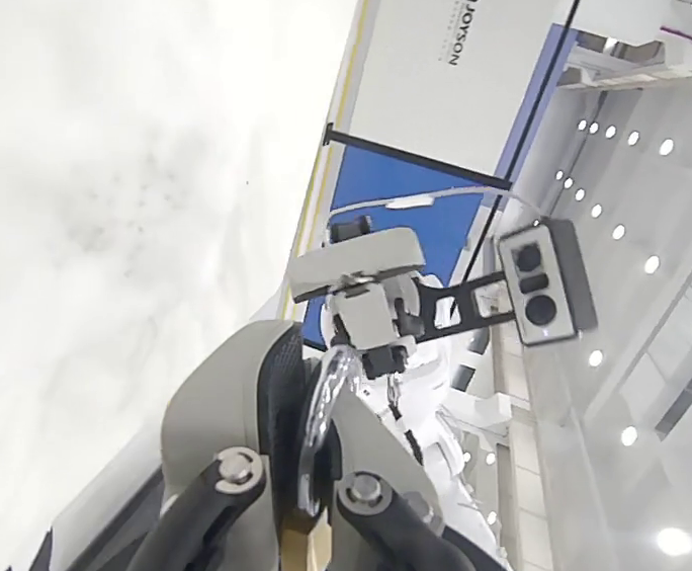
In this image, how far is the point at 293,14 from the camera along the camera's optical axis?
1.516 ft

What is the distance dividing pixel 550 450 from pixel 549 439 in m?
0.169

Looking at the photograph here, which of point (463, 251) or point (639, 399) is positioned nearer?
point (463, 251)

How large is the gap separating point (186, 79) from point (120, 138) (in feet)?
0.240

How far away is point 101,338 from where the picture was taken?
1.029ft

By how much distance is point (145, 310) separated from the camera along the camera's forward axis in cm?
36.4

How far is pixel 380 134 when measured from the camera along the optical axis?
338.3cm

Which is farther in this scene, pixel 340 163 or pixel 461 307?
pixel 340 163

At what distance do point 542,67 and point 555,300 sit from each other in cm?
313.6

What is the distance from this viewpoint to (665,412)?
7.173 metres

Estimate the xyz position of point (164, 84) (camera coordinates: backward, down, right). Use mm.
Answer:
(-300, -118, -108)

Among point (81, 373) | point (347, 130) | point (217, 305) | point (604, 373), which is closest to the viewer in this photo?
point (81, 373)

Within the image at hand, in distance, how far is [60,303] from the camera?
0.262m

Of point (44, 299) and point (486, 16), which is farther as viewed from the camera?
point (486, 16)

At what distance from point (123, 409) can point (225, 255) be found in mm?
185

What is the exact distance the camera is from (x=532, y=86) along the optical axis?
3.042 m

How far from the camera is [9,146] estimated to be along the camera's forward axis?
20.2cm

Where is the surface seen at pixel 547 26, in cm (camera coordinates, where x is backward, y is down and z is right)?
(-292.8, -140.4, 110.1)

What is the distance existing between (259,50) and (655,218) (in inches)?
382.84

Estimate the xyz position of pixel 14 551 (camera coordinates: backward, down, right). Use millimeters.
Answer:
(-288, 180, -230)

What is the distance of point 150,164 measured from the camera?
31.0 centimetres

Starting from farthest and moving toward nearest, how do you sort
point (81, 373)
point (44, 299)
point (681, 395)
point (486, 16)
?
point (681, 395) → point (486, 16) → point (81, 373) → point (44, 299)

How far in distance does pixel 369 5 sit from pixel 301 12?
3.049m
